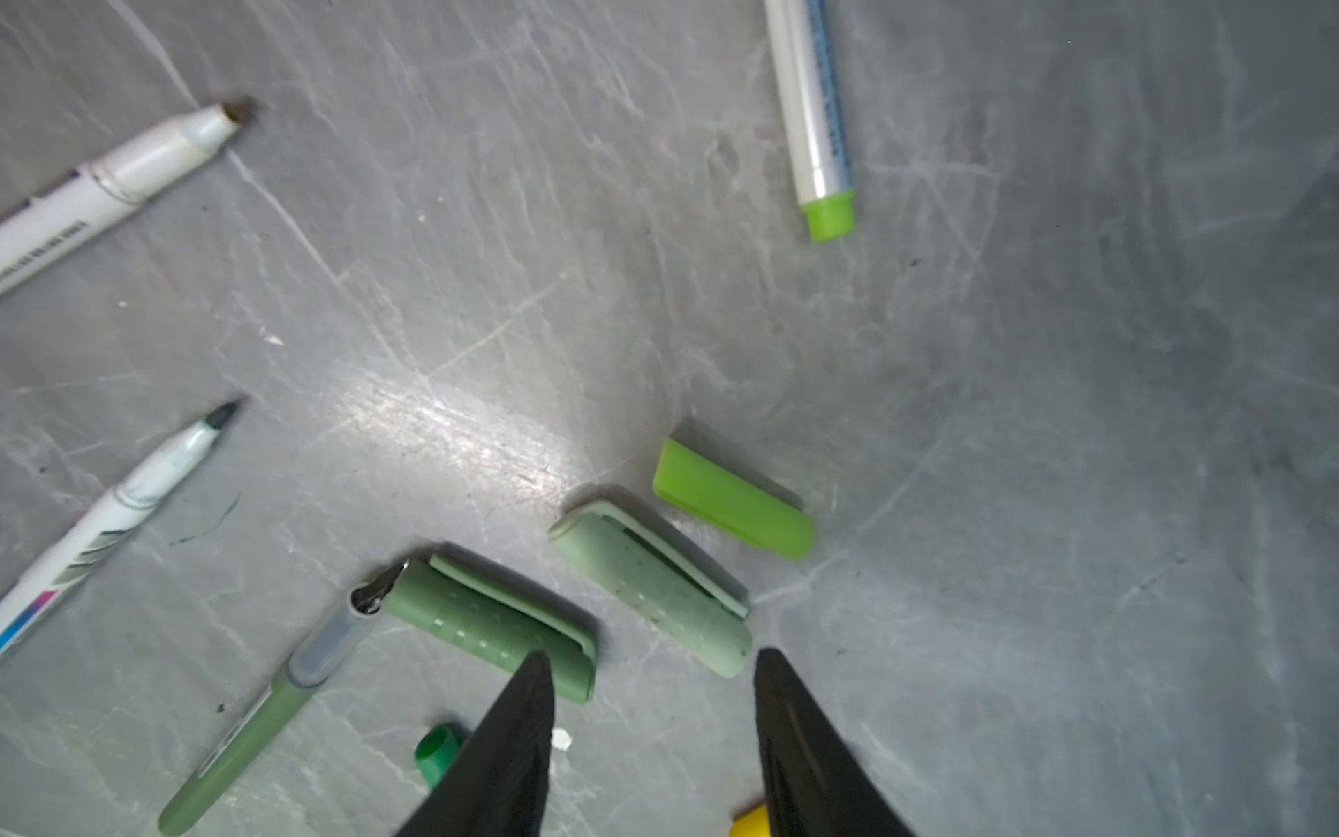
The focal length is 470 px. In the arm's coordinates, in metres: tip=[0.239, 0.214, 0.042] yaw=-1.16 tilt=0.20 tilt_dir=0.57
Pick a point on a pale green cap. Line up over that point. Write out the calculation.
Pale green cap: at (653, 587)
Spot straight below the gripper: (660, 598)
Offset right in the picture ~ -0.002 m
Offset up in the picture ~ 0.001 m
Picture right, in the arm's axes = (cos(yaw), sin(yaw)) = (cos(-1.16), sin(-1.16)) = (0.399, -0.917)
Picture up, in the arm's axes = (-sin(yaw), cos(yaw)) = (0.917, 0.399)
Move = offset right * picture right + offset up * picture up = -0.002 * (0.399, -0.917) + 0.001 * (0.917, 0.399) = (0.000, 0.002) m
Goal = tip + move = (0.239, 0.214) + (0.000, 0.002) = (0.239, 0.216) m
Distance to move = sqrt(0.000**2 + 0.002**2) = 0.002 m
Lined up to begin with (within 0.02 m)? 0.002 < 0.02, so yes
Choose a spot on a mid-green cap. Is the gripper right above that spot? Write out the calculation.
Mid-green cap: at (493, 623)
Spot straight below the gripper: (660, 598)
Offset right in the picture ~ -0.043 m
Offset up in the picture ~ -0.009 m
Picture right, in the arm's axes = (cos(yaw), sin(yaw)) = (cos(-1.16), sin(-1.16)) = (0.399, -0.917)
Picture up, in the arm's axes = (-sin(yaw), cos(yaw)) = (0.917, 0.399)
Move = offset right * picture right + offset up * picture up = -0.043 * (0.399, -0.917) + (-0.009) * (0.917, 0.399) = (-0.025, 0.036) m
Goal = tip + move = (0.239, 0.214) + (-0.025, 0.036) = (0.214, 0.250) m
Distance to move = sqrt((-0.025)**2 + 0.036**2) = 0.044 m
Lined up (within 0.02 m)? 0.044 >= 0.02, so no
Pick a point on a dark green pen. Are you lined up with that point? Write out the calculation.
Dark green pen: at (239, 739)
Spot straight below the gripper: (660, 598)
Offset right in the picture ~ -0.119 m
Offset up in the picture ~ -0.047 m
Picture right, in the arm's axes = (cos(yaw), sin(yaw)) = (cos(-1.16), sin(-1.16)) = (0.399, -0.917)
Picture up, in the arm's axes = (-sin(yaw), cos(yaw)) = (0.917, 0.399)
Move = offset right * picture right + offset up * picture up = -0.119 * (0.399, -0.917) + (-0.047) * (0.917, 0.399) = (-0.091, 0.090) m
Goal = tip + move = (0.239, 0.214) + (-0.091, 0.090) = (0.148, 0.304) m
Distance to move = sqrt((-0.091)**2 + 0.090**2) = 0.128 m
Lined up (within 0.02 m)? 0.128 >= 0.02, so no
